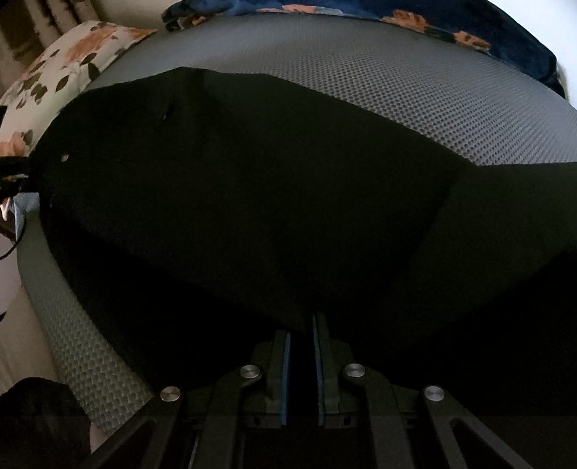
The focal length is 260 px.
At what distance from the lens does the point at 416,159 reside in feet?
0.559

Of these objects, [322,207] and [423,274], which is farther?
[322,207]

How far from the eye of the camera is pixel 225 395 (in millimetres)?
68

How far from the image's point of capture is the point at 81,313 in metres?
0.146

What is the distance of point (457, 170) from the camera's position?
0.157m

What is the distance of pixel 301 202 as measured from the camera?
0.168 metres

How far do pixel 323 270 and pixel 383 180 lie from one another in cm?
7.6

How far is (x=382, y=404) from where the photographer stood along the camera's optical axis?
0.198 feet

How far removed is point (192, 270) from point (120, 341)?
72 millimetres

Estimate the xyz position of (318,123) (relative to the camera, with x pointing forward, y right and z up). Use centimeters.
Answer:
(19.9, 2.4, 9.1)

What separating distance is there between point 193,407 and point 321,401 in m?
0.041

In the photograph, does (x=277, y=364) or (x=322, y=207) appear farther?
(x=322, y=207)

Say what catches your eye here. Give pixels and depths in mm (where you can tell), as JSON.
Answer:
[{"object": "mattress", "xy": [451, 95], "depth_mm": 197}, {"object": "flowered white pillow", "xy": [73, 57]}]

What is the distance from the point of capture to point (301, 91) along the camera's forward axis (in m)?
0.220

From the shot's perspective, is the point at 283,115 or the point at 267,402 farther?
the point at 283,115

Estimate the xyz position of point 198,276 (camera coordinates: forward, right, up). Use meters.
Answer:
(0.149, -0.054, -0.025)

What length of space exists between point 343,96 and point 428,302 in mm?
186

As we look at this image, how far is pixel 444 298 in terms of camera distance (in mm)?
117
